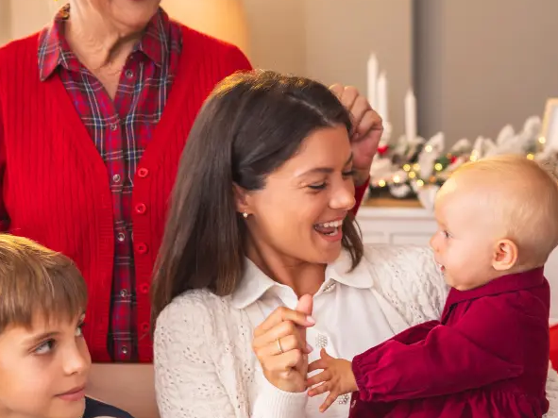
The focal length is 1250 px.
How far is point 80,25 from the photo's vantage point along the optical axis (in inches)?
103

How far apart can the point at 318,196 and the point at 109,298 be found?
0.68 metres

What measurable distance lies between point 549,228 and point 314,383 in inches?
21.3

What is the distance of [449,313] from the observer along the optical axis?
2.17 meters

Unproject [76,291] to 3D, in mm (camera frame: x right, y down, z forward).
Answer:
(-312, 129, 1956)

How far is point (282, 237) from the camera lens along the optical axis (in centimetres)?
206

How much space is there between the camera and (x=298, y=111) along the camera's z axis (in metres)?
2.05

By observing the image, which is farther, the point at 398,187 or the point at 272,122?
the point at 398,187

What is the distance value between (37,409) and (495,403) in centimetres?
77

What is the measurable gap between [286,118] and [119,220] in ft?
2.03

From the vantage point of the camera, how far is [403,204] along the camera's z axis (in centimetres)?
415

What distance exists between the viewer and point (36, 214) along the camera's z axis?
2583mm

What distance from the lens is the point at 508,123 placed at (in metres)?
4.79

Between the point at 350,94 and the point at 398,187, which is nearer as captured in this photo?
the point at 350,94

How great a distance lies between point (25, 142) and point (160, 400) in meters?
0.79

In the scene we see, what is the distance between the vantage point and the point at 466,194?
7.24 feet

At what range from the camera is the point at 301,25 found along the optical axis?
16.4 feet

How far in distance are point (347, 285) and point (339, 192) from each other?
210 millimetres

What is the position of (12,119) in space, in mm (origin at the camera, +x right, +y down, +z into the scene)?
(-541, -180, 2616)

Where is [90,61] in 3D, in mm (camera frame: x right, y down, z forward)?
(-385, -299, 2632)
